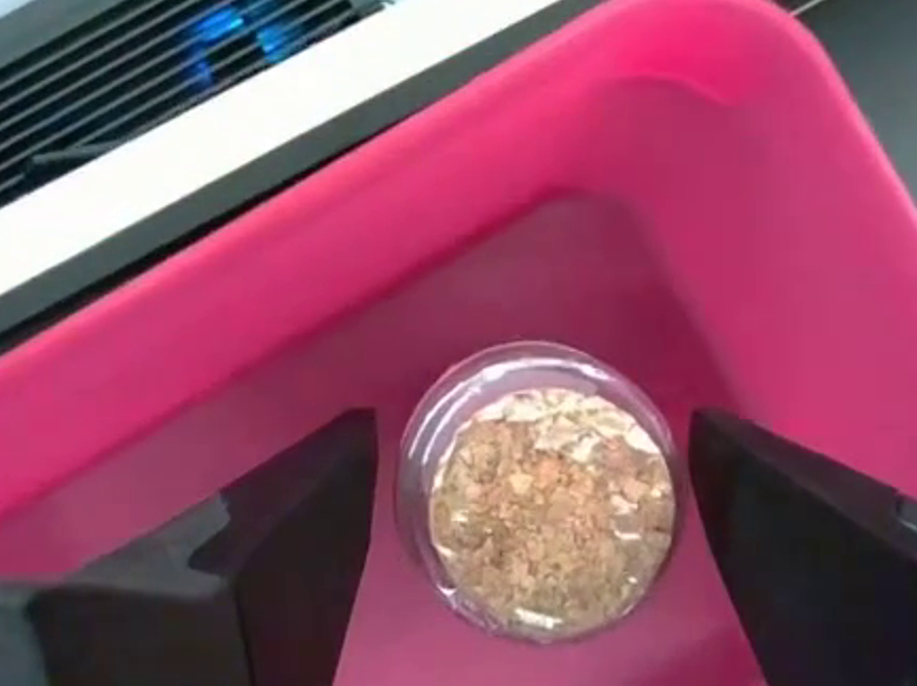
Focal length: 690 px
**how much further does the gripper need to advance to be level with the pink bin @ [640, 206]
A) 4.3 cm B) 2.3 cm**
A

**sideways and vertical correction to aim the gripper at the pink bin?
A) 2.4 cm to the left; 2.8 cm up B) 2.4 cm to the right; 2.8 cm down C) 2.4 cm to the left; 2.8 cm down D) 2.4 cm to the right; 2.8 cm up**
D

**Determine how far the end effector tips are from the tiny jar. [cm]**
1.8 cm

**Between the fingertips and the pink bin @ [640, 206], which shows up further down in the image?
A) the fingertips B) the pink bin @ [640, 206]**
A

